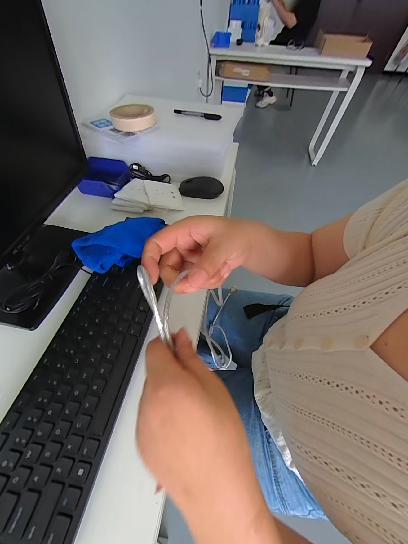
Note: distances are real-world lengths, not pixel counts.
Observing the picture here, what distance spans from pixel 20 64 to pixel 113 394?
0.572 meters

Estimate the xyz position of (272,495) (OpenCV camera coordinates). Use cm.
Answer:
(12.0, 38.8, 34.6)

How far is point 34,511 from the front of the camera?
192 mm

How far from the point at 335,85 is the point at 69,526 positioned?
8.332 feet

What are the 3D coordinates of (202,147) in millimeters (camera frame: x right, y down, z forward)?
(-3, -281, 447)

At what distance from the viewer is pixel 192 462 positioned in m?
0.127

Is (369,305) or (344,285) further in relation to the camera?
(344,285)

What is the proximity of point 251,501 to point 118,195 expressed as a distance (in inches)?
19.61

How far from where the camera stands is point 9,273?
34.7 cm

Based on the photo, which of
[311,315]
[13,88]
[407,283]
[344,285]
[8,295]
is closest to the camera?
[407,283]

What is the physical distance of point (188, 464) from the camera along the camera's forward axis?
0.418 ft

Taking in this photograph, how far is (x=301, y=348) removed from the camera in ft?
0.790

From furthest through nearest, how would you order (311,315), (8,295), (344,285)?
(8,295), (311,315), (344,285)

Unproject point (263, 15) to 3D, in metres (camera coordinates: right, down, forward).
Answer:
(0.409, -1.751, 1.356)

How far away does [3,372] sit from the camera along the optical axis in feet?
0.922

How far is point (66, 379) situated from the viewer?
25.4 centimetres

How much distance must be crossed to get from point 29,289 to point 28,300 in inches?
0.73

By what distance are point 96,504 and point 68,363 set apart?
0.157 m

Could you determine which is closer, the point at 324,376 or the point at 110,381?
the point at 324,376

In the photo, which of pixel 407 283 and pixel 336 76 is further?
pixel 336 76

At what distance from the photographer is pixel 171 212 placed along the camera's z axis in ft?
1.539

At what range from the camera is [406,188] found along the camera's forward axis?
19.9 centimetres

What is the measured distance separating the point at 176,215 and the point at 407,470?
1.569 feet
